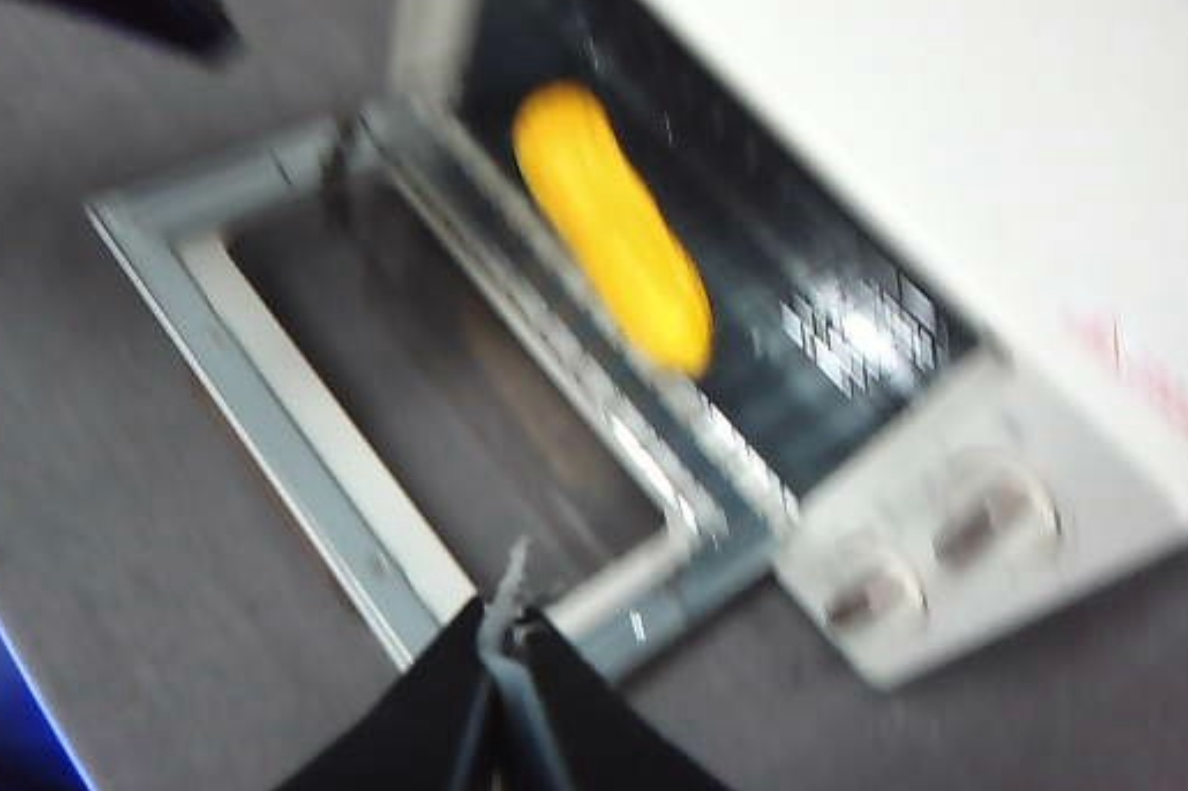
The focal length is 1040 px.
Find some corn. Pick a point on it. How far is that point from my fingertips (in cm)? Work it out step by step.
Where the fingertips would meet: at (501, 621), depth ≈ 13.4 cm
Corn: at (617, 227), depth ≈ 41.4 cm
Ahead = object depth − fingertip depth = 41.4 − 13.4 = 28.0 cm
Right of the fingertips ≈ 4.6 cm
Down from the fingertips ≈ -10.3 cm
Distance = √(ahead² + right² + down²) = √(28.0² + 4.6² + (-10.3)²) = 30.2 cm
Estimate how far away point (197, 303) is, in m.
0.451
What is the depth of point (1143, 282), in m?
0.308
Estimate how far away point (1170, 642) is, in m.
0.497
